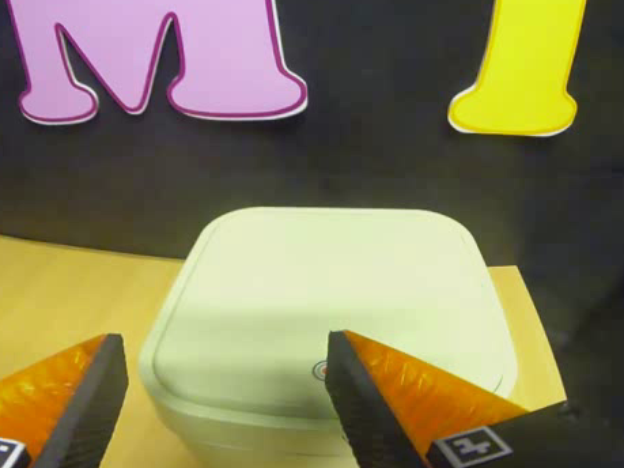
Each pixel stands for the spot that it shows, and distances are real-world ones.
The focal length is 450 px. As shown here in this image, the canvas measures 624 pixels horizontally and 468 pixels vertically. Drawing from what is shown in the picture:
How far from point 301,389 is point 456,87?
356 mm

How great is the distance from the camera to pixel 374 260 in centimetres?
28.8

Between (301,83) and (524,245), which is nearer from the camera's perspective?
(301,83)

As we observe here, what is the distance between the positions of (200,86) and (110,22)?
12.1cm

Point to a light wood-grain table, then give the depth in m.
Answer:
[30, 309], 0.572 m

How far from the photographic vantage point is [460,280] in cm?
26.7

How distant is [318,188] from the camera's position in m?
0.522

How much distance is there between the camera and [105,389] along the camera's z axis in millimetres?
117

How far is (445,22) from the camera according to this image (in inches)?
13.99

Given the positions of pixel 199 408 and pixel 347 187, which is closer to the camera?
pixel 199 408

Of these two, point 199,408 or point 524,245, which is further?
point 524,245

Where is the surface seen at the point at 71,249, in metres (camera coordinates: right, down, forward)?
(-0.429, 0.046, 0.710)

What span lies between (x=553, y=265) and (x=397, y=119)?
1.346 ft

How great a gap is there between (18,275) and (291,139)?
1.819ft

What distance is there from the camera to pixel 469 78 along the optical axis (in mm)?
399

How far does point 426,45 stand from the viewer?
1.232 ft

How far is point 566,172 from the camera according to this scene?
488mm

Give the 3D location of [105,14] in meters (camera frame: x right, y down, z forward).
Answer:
(-0.197, -0.242, 0.344)
